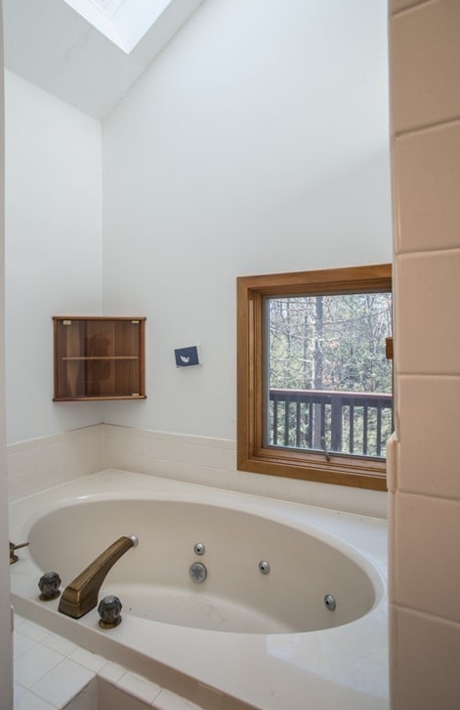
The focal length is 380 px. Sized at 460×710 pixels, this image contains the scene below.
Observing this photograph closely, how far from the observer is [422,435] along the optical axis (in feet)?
1.45

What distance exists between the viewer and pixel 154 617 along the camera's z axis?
5.73 ft

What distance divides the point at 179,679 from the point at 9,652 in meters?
0.46

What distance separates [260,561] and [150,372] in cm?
118

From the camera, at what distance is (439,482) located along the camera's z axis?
1.43 ft

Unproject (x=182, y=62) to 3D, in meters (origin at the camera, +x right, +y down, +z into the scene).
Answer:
(-0.27, -1.65, 2.14)

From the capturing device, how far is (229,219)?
204 cm

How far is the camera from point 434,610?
441mm

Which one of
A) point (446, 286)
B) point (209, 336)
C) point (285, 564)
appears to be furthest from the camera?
point (209, 336)

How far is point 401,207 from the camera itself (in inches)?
17.5

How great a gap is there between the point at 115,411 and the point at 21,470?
24.2 inches

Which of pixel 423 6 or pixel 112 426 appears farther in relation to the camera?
pixel 112 426

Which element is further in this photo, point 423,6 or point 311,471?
point 311,471

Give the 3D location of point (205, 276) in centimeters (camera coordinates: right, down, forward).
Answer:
(-14, -43, 211)

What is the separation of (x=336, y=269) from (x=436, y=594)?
1.52 meters

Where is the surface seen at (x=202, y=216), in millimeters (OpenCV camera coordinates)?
(-152, -771, 2110)

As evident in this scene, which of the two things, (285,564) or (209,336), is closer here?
(285,564)

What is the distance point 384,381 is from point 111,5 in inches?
94.5

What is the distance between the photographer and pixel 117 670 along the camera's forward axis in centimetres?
102

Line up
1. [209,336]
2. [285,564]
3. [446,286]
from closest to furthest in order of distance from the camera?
1. [446,286]
2. [285,564]
3. [209,336]

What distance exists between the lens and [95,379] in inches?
91.8

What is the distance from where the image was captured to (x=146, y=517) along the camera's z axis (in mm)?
2012

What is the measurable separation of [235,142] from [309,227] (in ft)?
2.11
